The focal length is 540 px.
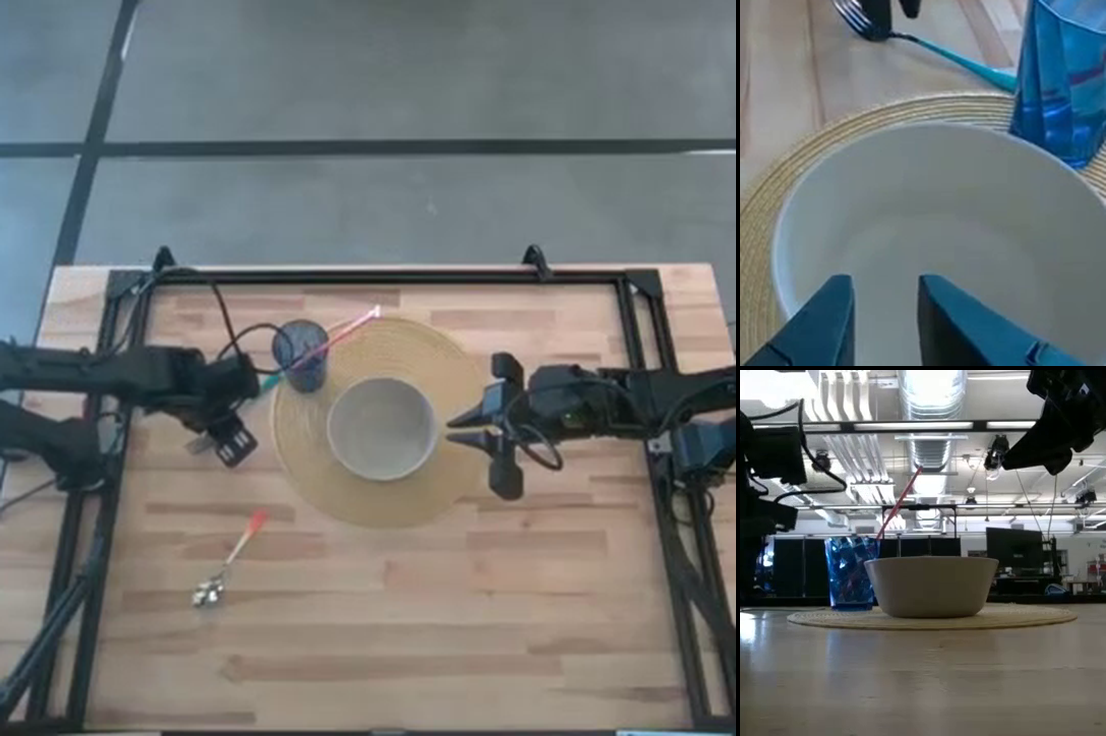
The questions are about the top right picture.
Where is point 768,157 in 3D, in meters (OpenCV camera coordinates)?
(-0.110, -0.018, 0.372)

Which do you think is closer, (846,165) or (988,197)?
(846,165)

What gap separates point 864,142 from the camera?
296 mm

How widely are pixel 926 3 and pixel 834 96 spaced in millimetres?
159

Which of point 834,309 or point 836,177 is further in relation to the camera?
point 836,177

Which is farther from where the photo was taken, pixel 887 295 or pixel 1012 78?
pixel 1012 78

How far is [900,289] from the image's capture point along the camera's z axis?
0.31m

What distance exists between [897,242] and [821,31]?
0.800 ft

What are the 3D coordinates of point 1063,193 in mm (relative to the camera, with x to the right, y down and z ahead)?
(73, 6, 297)

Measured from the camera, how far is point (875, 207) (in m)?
0.32

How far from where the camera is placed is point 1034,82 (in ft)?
1.15

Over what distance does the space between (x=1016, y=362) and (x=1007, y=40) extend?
45.0cm

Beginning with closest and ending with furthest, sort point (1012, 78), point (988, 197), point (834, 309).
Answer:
point (834, 309)
point (988, 197)
point (1012, 78)

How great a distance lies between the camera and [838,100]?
0.42 metres

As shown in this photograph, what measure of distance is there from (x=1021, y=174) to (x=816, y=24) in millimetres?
272

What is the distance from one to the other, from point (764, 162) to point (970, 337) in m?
0.32

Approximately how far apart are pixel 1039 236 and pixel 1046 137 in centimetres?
8.4

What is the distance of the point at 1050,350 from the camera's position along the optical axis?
0.08 meters

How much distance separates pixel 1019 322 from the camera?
30.1 cm

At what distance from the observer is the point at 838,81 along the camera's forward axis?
436mm

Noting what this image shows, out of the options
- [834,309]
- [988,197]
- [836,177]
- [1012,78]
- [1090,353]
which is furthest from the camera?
[1012,78]

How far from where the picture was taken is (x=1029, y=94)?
36.0cm

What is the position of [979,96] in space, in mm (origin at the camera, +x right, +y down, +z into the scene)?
(42, -67, 433)
